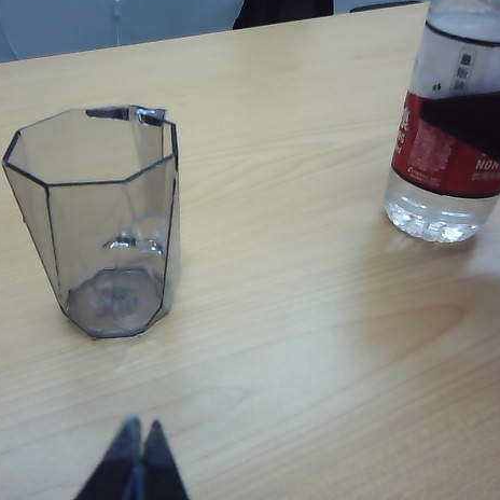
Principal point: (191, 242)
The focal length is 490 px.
With axes x right, y up, z backward, give the vector in centimeters that goes from the camera to the mug.
=> (-4.1, 0.5, -21.4)
Find the bottle in the camera frame (x right, y up, z backward) and report its coordinates in centimeters.
=> (15.2, 3.1, -29.9)
